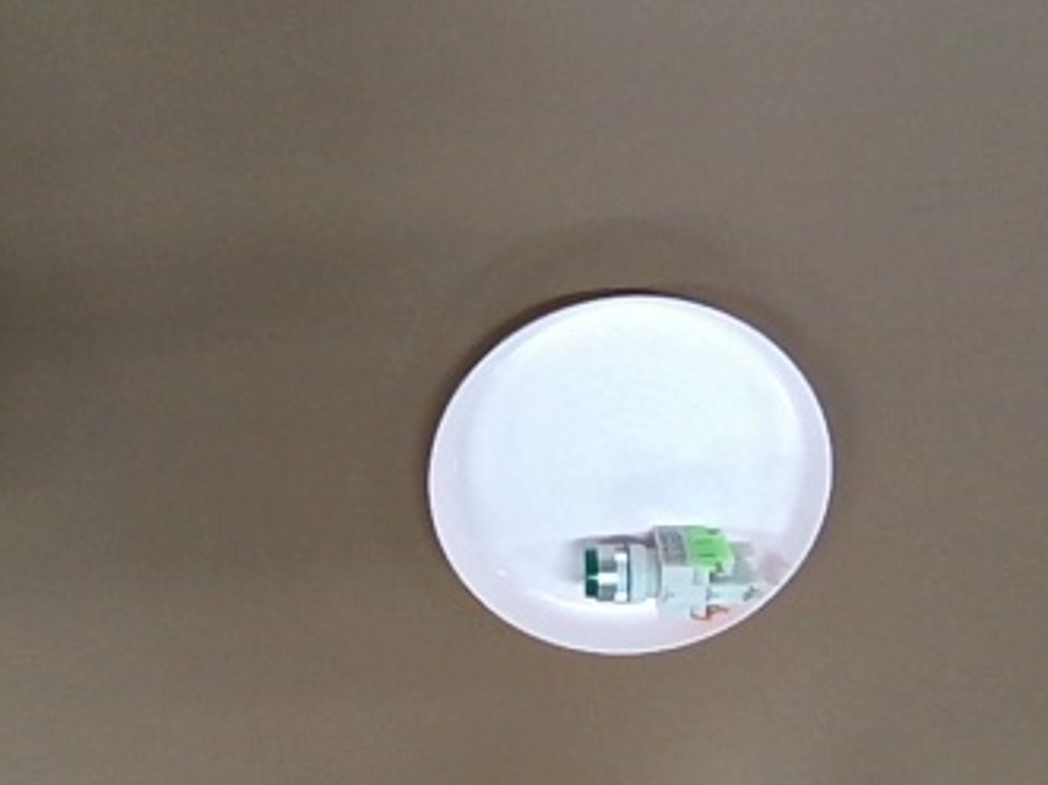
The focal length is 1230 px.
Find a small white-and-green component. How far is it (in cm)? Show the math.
Position in the image: (691, 571)
Opposite edges: (584, 571), (755, 571)
Size in the image = 755 - 584 = 171 px
True size ≈ 8.2 cm
Depth = focal length · true size / size in the image = 1230 · 8.2 / 171 = 59.0 cm
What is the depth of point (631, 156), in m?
0.519
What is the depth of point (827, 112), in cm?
51.4
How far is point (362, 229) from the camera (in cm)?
52.8
